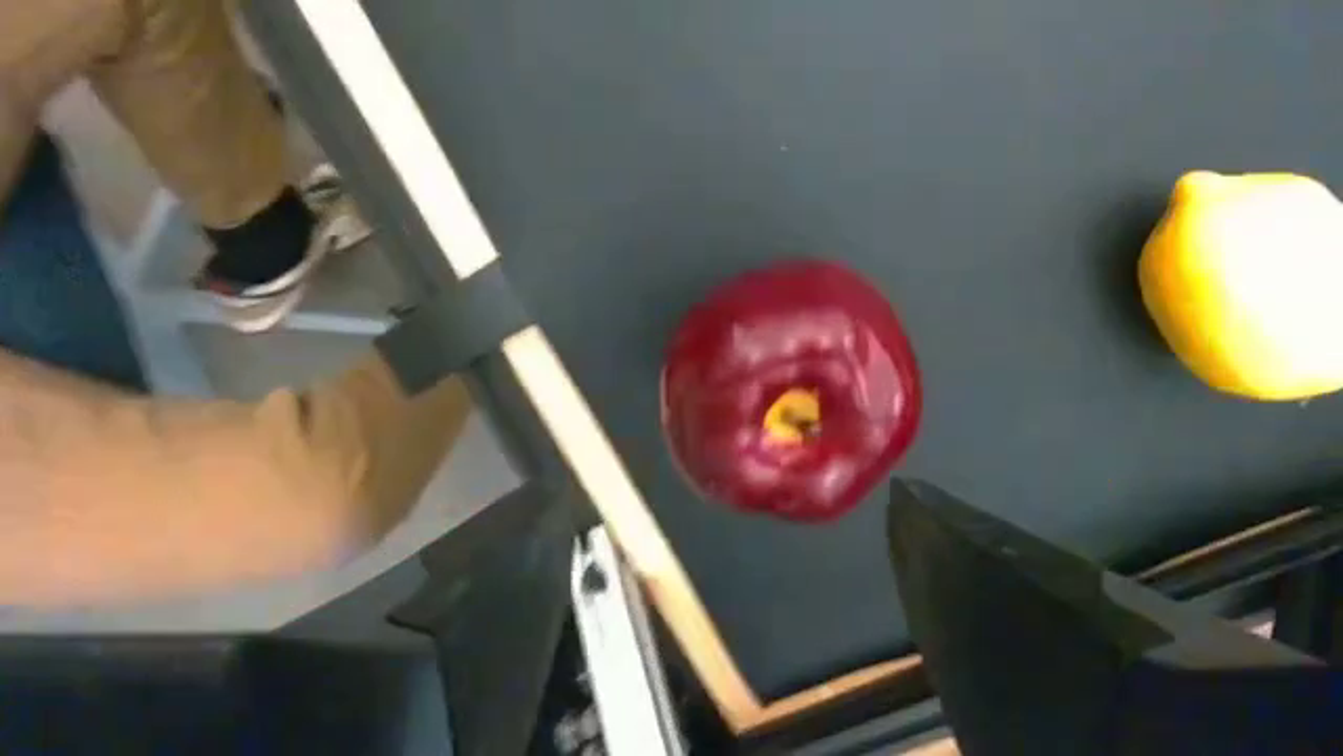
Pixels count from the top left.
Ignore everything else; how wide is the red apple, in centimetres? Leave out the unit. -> 6.3
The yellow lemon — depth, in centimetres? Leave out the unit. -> 18.0
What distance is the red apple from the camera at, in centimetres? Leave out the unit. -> 15.8
